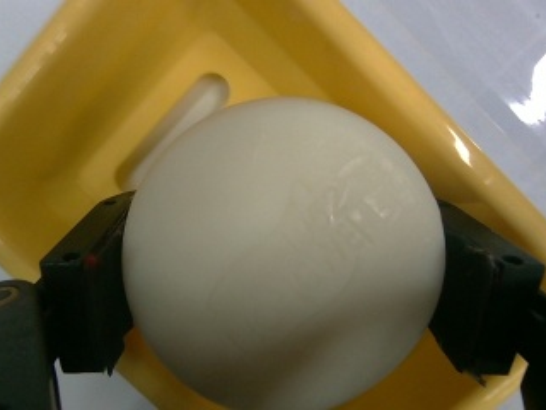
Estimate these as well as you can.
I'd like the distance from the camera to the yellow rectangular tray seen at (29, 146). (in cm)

~9.3 centimetres

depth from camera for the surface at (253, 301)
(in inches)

~2.8 inches

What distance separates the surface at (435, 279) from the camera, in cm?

~7.8 centimetres

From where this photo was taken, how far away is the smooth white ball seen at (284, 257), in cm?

~6.9 centimetres

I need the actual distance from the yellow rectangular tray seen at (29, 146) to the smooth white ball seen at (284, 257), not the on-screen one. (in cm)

~7.6 centimetres

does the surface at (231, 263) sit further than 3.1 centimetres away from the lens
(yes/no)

yes

